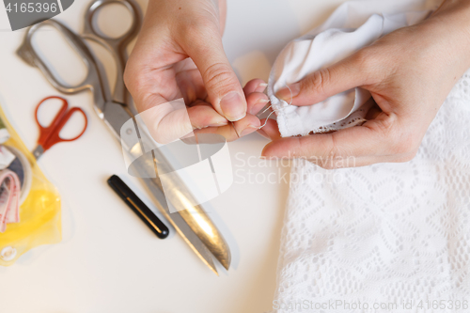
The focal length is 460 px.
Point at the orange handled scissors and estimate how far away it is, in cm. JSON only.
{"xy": [55, 127], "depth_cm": 44.2}
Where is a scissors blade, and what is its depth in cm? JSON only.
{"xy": [179, 200], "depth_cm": 41.9}
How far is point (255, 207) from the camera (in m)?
0.43
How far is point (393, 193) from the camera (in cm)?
41.1
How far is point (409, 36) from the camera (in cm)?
38.0
